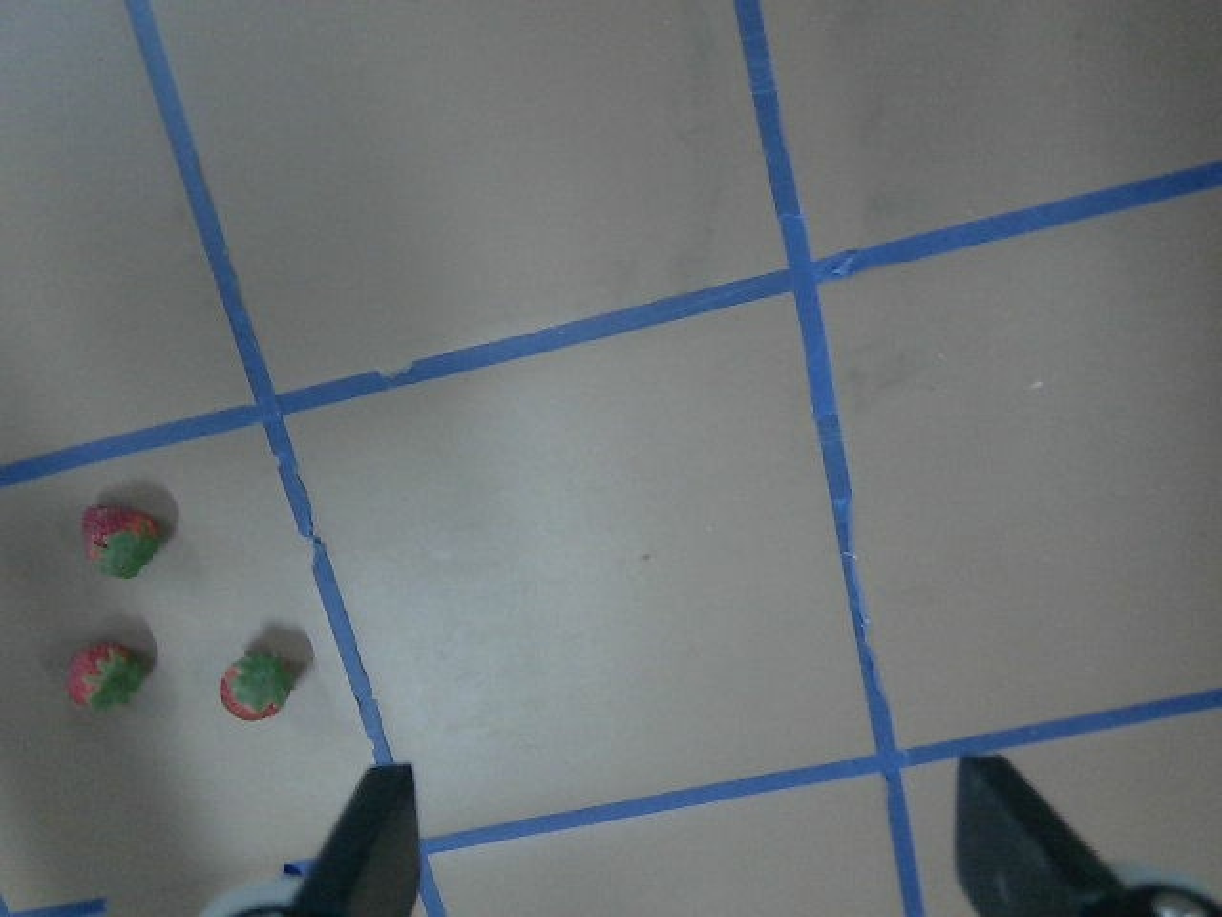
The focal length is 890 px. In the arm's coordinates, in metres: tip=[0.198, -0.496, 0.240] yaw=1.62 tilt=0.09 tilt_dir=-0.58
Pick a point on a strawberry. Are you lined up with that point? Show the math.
Strawberry: pixel (107, 673)
Spot straight below the gripper: (674, 491)
Offset right in the picture ≈ -0.266 m
Offset up in the picture ≈ -0.078 m
Picture right, in the arm's axes = (cos(yaw), sin(yaw)) = (cos(1.62), sin(1.62)) = (-0.049, 0.999)
Picture up, in the arm's axes = (-sin(yaw), cos(yaw)) = (-0.999, -0.049)
Move = offset right × picture right + offset up × picture up = -0.266 × (-0.049, 0.999) + (-0.078) × (-0.999, -0.049) = (0.091, -0.262) m
New position = tip + move = (0.198, -0.496) + (0.091, -0.262) = (0.289, -0.758) m
Length of the move = √(0.091² + (-0.262)²) = 0.277 m
Lined up (within 0.02 m)? 0.277 ≥ 0.02, so no
